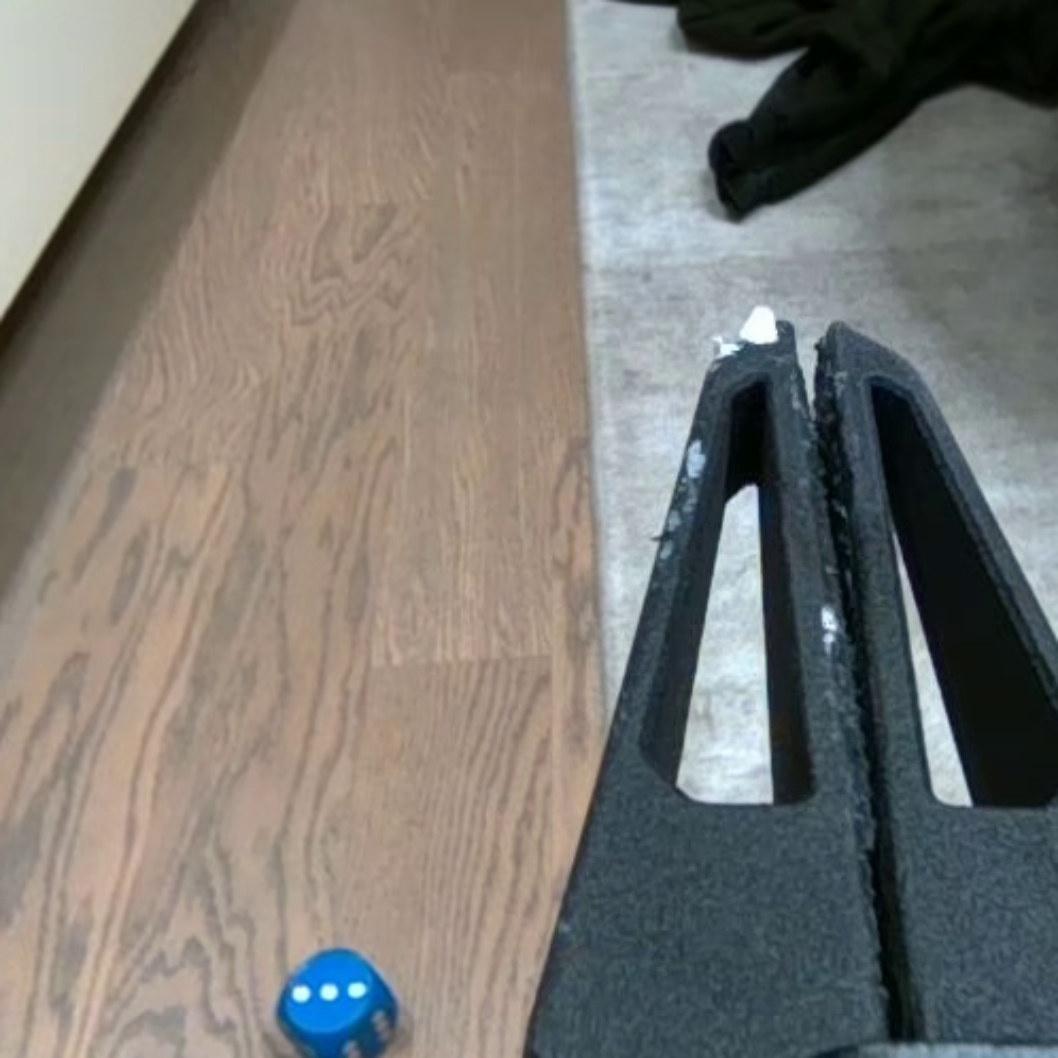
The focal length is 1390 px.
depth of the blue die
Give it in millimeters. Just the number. 720
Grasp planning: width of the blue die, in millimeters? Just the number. 69
